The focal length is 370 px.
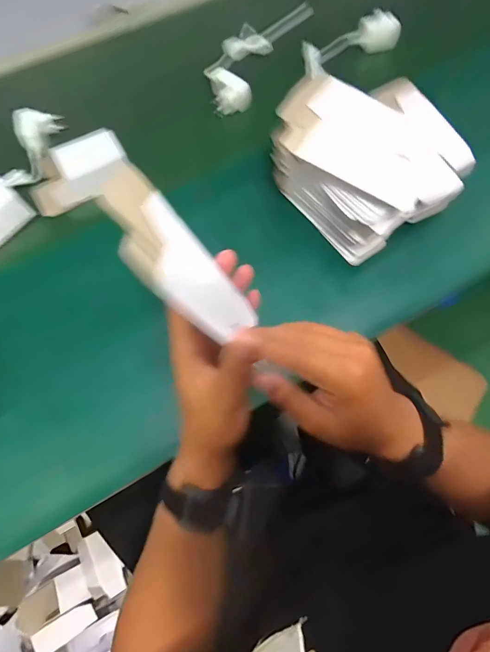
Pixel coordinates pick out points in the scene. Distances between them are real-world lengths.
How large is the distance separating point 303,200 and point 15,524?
578mm

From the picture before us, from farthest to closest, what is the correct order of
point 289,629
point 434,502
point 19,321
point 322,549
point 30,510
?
1. point 19,321
2. point 30,510
3. point 434,502
4. point 322,549
5. point 289,629

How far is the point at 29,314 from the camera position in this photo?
574mm

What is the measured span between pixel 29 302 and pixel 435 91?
1.224 metres

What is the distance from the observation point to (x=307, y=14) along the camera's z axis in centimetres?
69.4

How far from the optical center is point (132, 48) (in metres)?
0.615

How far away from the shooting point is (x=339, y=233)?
0.496 metres

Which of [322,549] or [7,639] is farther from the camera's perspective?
[7,639]

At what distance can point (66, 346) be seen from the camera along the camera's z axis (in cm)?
60.0

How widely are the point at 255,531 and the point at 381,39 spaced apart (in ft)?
2.614

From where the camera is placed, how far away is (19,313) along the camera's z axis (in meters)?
0.566

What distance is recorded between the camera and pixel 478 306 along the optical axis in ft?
3.924

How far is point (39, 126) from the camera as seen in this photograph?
0.586 m

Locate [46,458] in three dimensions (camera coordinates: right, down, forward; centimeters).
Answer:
(-28.3, 18.9, 52.7)

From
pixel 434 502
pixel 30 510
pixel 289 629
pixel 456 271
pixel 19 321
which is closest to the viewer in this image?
pixel 289 629

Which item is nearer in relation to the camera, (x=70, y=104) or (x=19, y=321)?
(x=19, y=321)

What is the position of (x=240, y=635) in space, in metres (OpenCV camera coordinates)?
(-0.004, 0.264, 0.316)

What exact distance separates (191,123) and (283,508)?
0.635 meters

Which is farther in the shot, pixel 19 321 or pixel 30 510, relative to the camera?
pixel 19 321

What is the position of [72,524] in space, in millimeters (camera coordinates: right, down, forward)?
(-346, 398, 742)

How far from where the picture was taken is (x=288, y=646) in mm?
262

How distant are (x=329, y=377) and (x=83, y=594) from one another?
76.5 centimetres

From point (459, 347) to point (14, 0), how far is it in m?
1.578
